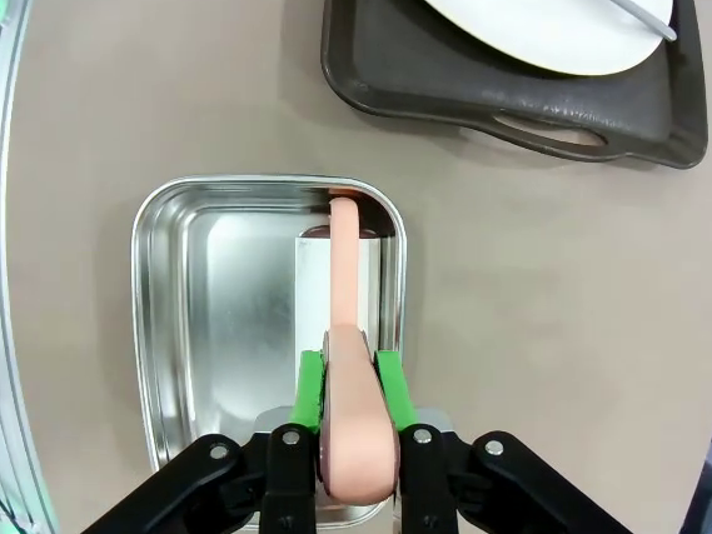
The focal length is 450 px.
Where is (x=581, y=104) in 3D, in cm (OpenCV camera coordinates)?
(15.3, -11.1, 27.0)

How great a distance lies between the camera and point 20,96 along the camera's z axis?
0.223m

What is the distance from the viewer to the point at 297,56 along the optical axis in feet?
0.808

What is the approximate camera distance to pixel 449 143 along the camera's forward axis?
264 millimetres

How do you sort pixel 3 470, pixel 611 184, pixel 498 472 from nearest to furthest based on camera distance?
pixel 498 472, pixel 611 184, pixel 3 470

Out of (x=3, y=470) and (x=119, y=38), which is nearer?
(x=119, y=38)

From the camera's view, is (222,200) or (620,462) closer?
(222,200)

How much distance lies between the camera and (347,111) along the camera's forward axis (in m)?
0.254

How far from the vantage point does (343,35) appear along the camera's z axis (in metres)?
0.234

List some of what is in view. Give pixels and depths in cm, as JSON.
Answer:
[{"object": "pan", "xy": [199, 310], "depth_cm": 25.4}]

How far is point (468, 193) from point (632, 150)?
11.7cm

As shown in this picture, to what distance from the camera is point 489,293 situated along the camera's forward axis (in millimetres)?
277

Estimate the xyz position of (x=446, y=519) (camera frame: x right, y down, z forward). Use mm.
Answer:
(18, 51, 80)

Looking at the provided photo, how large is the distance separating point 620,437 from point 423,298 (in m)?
0.211

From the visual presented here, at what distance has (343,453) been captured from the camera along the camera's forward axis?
101 mm

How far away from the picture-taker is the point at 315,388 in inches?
5.18

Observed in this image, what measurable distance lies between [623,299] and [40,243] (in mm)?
398

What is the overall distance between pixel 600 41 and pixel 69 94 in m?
0.343
